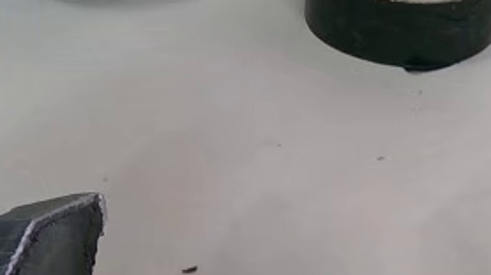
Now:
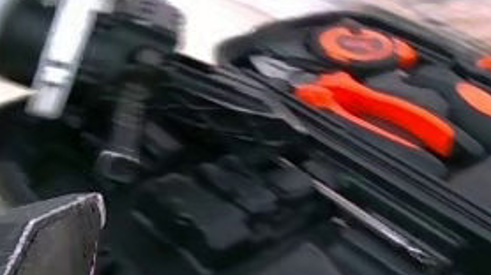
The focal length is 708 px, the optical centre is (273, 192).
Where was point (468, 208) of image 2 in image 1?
out of view
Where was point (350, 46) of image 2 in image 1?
out of view
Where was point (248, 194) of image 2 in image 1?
out of view
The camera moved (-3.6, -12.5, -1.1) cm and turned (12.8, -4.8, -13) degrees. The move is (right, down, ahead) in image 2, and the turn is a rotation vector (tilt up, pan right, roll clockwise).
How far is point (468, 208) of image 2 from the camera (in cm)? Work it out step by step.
Match in image 1: out of view, so can't triangulate
Depth by eye ≈ 31.8 cm
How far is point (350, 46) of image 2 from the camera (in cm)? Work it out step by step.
Match in image 1: out of view, so can't triangulate
Depth by eye ≈ 46.1 cm
